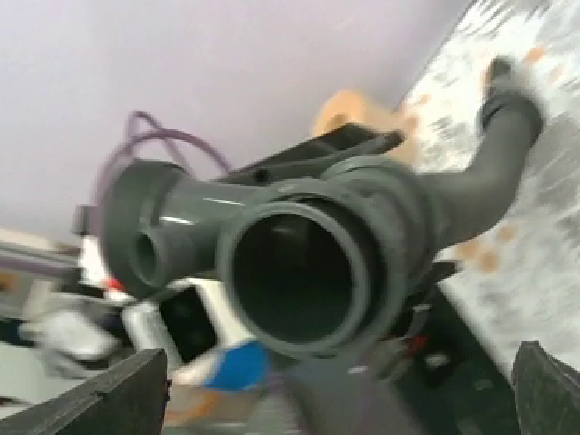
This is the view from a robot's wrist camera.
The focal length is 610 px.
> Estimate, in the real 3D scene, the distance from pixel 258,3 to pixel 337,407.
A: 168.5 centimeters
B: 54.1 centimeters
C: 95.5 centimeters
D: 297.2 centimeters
B
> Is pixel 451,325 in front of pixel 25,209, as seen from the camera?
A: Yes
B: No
A
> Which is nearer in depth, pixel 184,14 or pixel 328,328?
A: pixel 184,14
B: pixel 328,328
B
